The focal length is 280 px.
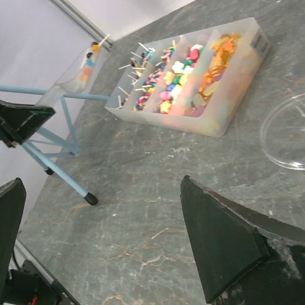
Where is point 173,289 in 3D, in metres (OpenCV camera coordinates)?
(0.025, 0.175, 0.357)

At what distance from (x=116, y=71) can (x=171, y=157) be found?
1.411 ft

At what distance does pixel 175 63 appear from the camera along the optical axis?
1.682 feet

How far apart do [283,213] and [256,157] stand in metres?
0.081

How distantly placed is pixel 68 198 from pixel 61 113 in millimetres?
363

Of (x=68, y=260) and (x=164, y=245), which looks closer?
(x=164, y=245)

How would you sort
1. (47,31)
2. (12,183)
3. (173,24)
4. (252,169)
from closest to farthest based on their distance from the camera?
(12,183), (252,169), (173,24), (47,31)

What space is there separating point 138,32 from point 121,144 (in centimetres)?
40.7

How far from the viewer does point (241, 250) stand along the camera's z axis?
0.089 meters

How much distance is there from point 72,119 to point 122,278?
1.913ft

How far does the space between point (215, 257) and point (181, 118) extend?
0.330 metres

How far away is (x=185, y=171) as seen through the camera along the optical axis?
0.440m

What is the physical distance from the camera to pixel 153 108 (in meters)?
0.513

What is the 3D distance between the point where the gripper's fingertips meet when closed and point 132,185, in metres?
0.363

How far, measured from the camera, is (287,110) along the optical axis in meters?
0.378

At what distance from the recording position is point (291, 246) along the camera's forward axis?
67 millimetres

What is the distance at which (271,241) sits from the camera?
75mm

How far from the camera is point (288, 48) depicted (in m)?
0.427

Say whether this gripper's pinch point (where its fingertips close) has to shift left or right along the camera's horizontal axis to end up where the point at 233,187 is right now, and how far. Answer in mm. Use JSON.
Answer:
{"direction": "right", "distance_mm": 129}

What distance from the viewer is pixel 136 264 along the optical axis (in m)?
0.412

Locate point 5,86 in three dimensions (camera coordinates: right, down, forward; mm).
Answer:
(-309, -141, 535)

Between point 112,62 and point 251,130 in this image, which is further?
point 112,62

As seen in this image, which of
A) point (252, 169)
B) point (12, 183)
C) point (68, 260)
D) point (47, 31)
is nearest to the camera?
point (12, 183)

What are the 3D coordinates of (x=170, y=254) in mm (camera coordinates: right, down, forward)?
(23, 139, 386)

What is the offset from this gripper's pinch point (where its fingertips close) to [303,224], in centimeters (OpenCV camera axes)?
(17.7, 5.5, 15.8)

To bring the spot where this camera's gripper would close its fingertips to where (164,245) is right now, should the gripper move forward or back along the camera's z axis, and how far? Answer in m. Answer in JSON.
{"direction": "forward", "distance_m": 0.252}
